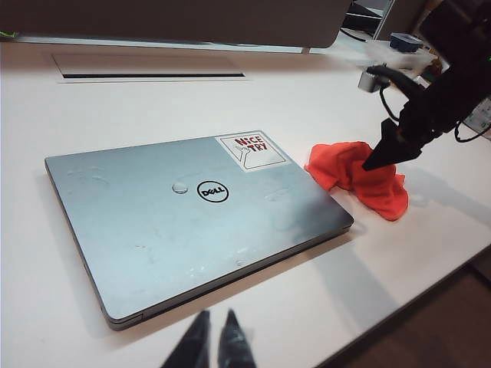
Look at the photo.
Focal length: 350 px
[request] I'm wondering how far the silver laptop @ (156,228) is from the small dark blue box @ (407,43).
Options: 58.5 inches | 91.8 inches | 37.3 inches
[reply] 37.3 inches
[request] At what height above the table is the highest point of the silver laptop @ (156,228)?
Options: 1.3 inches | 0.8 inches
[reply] 0.8 inches
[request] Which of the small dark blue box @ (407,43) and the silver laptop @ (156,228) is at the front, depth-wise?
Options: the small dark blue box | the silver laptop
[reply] the silver laptop
